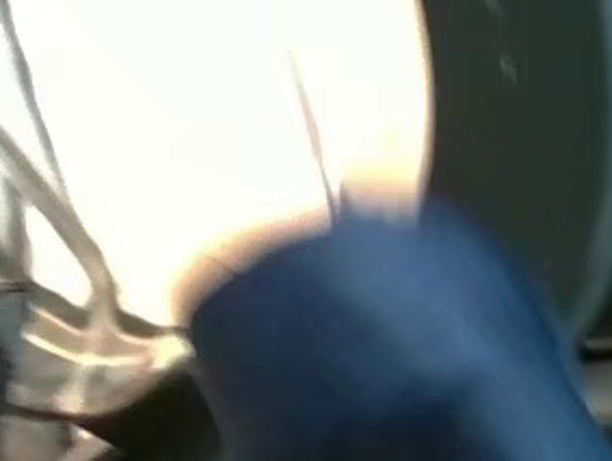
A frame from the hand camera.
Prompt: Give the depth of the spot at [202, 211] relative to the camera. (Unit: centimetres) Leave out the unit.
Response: 27.5

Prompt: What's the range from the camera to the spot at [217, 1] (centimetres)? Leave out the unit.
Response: 23.0

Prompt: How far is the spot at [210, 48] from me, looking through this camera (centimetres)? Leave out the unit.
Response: 23.9

